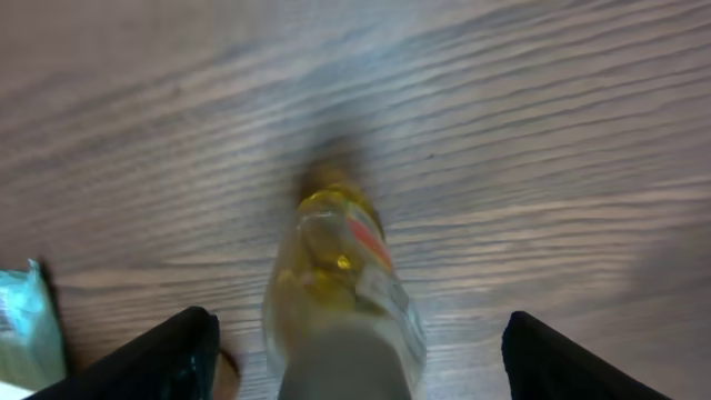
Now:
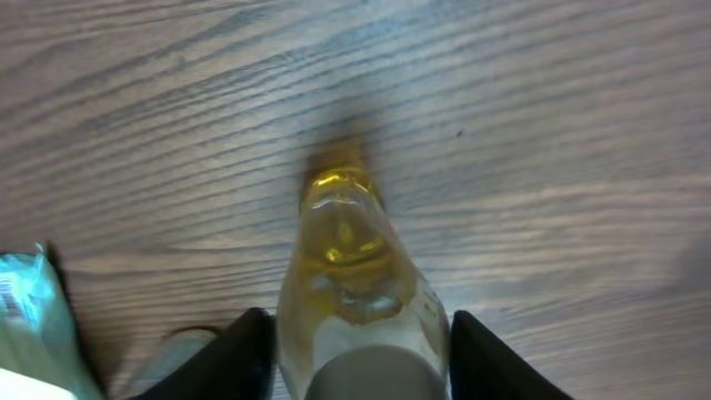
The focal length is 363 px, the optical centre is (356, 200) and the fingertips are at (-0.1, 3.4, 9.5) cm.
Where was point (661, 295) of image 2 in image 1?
[619, 301]
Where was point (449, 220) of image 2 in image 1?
[423, 235]
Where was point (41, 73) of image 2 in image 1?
[42, 99]
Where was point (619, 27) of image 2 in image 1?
[567, 62]
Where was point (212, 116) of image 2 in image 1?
[205, 139]
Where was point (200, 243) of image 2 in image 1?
[190, 258]
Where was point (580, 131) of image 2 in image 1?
[536, 153]
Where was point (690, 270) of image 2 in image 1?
[643, 278]
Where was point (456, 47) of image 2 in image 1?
[426, 79]
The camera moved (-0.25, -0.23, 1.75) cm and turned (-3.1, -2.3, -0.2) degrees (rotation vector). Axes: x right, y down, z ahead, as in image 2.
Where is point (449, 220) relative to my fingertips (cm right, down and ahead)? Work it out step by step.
Match in image 1: (423, 235)
Lens distortion: small
Without the rotation = (423, 235) rotated by (3.1, 2.3, 0.2) degrees = (438, 216)
Shift in x = 438 - 449 = -11 px
Pixels from centre = 438 - 356 = 82 px
Depth = (focal length · move right - pixels from centre · move ahead) / shift = (363 · (-0.25) - 82 · 1.75) / (-11) = (-90.75 - 143.5) / (-11) = -234.25 / (-11) = 21.3 cm
Right of the camera = (x - centre x) · depth / focal length = (449 - 356) · 21.3 / 363 = 5.5 cm
Down from the camera = (y - centre y) · depth / focal length = (220 - 200) · 21.3 / 363 = 1.2 cm
Offset = (right, down, depth) - fingertips = (5.5, 1.2, 21.3) - (-0.1, 3.4, 9.5) = (5.6, -2.2, 11.8) cm
Would closing now pinch that exact spot? no
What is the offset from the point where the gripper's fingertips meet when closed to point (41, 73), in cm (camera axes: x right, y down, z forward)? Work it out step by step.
Match in image 1: (42, 99)
Lens distortion: small
Without the rotation = (42, 99) rotated by (3.1, 2.3, 0.2) degrees = (62, 80)
Shift in x = 62 - 41 = 21 px
Pixels from centre = 62 - 356 = -294 px
Depth = (focal length · move right - pixels from centre · move ahead) / shift = (363 · (-0.25) - (-294) · 1.75) / 21 = (-90.75 - (-514.5)) / 21 = 423.75 / 21 = 20.2 cm
Right of the camera ≈ -17.8 cm
Down from the camera ≈ -7.1 cm
Offset = (right, down, depth) - fingertips = (-17.8, -7.1, 20.2) - (-0.1, 3.4, 9.5) = (-17.7, -10.5, 10.7) cm
Would closing now pinch that exact spot? no
